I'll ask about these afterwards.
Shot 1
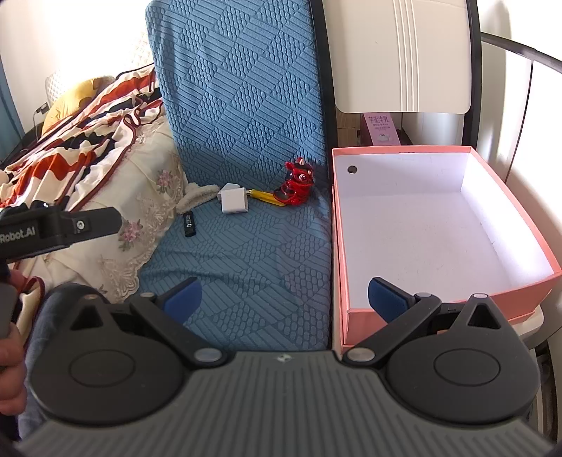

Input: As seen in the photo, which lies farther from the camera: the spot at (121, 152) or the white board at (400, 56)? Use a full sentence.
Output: Of the spot at (121, 152) and the white board at (400, 56), the one farther from the camera is the spot at (121, 152).
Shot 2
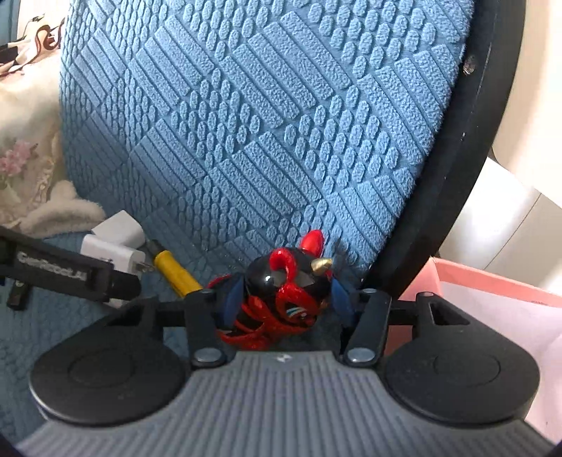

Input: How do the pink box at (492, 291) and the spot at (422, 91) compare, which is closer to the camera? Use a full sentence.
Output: Of the pink box at (492, 291) and the spot at (422, 91), the lower depth value goes to the spot at (422, 91).
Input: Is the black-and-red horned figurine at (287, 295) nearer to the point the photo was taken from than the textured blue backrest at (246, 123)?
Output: Yes.
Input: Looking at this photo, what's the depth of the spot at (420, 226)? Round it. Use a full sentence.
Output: Looking through the camera, the spot at (420, 226) is about 15 cm away.
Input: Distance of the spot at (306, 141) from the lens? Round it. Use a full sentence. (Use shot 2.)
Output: From where the picture was taken, the spot at (306, 141) is about 17 cm away.
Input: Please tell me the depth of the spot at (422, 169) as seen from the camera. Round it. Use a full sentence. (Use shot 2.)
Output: The spot at (422, 169) appears at a camera distance of 15 cm.
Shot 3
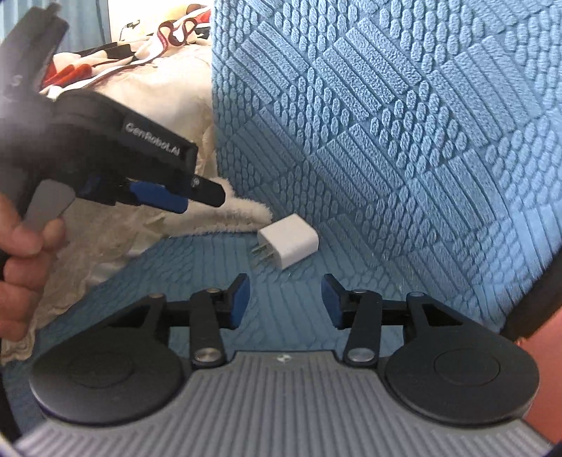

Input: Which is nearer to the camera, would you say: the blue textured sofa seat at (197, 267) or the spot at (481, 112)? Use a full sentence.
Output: The blue textured sofa seat at (197, 267) and the spot at (481, 112) differ in depth, and the closer of them is the spot at (481, 112).
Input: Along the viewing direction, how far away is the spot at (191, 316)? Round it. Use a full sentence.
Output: The distance between the lens and the spot at (191, 316) is 7 cm.
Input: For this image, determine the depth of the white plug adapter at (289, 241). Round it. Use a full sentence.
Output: The camera is separated from the white plug adapter at (289, 241) by 23 cm.
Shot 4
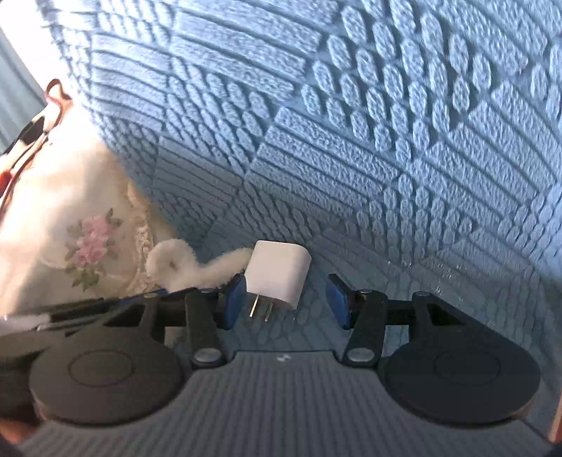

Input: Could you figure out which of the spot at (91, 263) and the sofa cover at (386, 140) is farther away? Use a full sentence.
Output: Seen from the camera, of the spot at (91, 263) and the sofa cover at (386, 140) the further one is the spot at (91, 263).
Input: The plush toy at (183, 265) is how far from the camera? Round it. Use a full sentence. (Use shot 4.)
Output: The depth of the plush toy at (183, 265) is 20 cm.
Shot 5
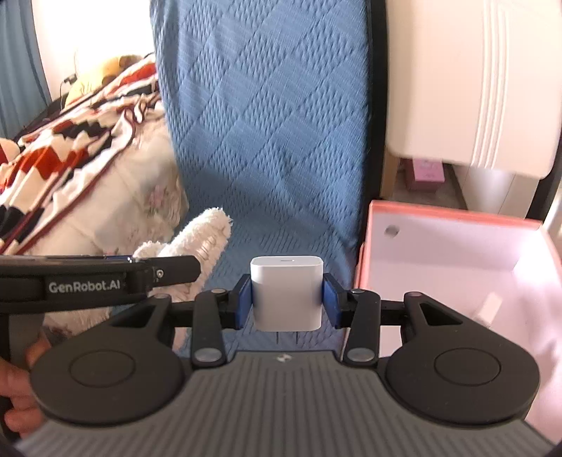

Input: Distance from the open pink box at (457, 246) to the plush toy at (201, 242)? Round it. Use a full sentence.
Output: A straight line from the plush toy at (201, 242) to the open pink box at (457, 246) would be 36 cm long.
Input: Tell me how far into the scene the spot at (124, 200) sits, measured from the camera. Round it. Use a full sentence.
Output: The depth of the spot at (124, 200) is 38 cm.
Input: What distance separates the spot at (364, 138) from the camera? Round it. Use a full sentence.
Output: The spot at (364, 138) lies at roughly 31 cm from the camera.
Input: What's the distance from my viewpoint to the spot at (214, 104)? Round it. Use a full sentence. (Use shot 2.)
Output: The camera is separated from the spot at (214, 104) by 16 cm.
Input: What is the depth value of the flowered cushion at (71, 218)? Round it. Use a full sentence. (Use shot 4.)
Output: The depth of the flowered cushion at (71, 218) is 16 cm.
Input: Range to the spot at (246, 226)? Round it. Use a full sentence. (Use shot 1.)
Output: The range from the camera to the spot at (246, 226) is 51 cm.
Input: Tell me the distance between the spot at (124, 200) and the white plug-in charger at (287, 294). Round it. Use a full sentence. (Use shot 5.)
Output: The distance from the spot at (124, 200) to the white plug-in charger at (287, 294) is 39 cm.
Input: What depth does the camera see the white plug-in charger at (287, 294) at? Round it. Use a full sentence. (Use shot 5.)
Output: From the lens, the white plug-in charger at (287, 294) is about 12 cm away.
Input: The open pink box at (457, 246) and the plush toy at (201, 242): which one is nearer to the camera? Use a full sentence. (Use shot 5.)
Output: Between the open pink box at (457, 246) and the plush toy at (201, 242), the lens is nearest to the plush toy.
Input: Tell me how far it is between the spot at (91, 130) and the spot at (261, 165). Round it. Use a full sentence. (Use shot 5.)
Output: The estimated distance from the spot at (261, 165) to the spot at (91, 130) is 51 cm.
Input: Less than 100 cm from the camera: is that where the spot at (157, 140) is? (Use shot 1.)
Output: Yes.
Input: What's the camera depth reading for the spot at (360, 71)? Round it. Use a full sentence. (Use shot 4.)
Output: The distance from the camera to the spot at (360, 71) comes out to 7 cm.
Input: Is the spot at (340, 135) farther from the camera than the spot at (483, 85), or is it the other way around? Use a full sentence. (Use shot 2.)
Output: Measured from the camera, the farther of the spot at (340, 135) and the spot at (483, 85) is the spot at (340, 135).
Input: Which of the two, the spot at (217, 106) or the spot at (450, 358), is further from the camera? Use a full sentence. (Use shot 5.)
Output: Of the spot at (217, 106) and the spot at (450, 358), the camera is farther from the spot at (217, 106).
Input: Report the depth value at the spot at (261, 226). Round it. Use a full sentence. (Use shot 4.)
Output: By my estimate, the spot at (261, 226) is 16 cm from the camera.
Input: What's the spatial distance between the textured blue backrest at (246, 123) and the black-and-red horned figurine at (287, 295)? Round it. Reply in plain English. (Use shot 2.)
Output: Straight-line distance, the textured blue backrest at (246, 123) to the black-and-red horned figurine at (287, 295): 12 cm.
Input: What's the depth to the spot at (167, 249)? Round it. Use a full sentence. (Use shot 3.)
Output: The picture puts the spot at (167, 249) at a depth of 25 cm.
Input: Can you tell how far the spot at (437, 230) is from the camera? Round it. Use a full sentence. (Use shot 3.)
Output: The spot at (437, 230) appears at a camera distance of 18 cm.
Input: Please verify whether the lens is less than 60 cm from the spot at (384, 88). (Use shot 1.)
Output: Yes.
